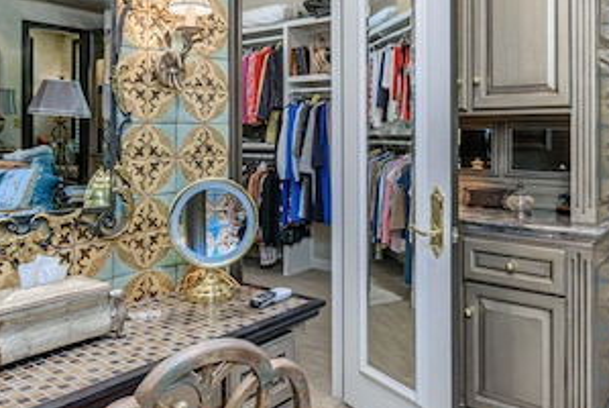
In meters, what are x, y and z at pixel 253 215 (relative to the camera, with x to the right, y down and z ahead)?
(-0.16, 0.03, 1.90)

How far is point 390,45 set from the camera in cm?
232

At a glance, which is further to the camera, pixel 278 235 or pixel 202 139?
pixel 278 235

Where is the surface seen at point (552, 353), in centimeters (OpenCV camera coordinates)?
(97, 57, 223)

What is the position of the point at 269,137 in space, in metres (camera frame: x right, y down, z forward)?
(-0.27, -0.57, 4.72)

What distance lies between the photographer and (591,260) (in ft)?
6.94

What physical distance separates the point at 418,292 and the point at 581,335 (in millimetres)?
623

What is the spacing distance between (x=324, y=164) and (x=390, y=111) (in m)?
1.93

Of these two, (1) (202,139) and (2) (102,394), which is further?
(1) (202,139)

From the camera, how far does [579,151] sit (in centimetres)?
221

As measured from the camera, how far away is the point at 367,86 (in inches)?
96.4

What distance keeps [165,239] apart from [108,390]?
710 millimetres

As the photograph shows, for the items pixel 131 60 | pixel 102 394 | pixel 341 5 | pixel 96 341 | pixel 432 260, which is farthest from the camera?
pixel 341 5

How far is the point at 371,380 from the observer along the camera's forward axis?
258cm

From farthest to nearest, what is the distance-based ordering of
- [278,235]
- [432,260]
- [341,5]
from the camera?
[278,235] > [341,5] > [432,260]

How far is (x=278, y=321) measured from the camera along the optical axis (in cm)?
167

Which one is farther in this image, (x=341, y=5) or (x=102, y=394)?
(x=341, y=5)

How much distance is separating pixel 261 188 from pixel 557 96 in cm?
272

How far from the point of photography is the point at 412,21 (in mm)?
2162

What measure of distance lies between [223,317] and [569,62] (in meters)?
1.64

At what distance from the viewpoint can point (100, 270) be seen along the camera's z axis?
1749 mm

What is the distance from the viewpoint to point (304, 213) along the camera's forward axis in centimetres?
447

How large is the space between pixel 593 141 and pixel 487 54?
575 mm
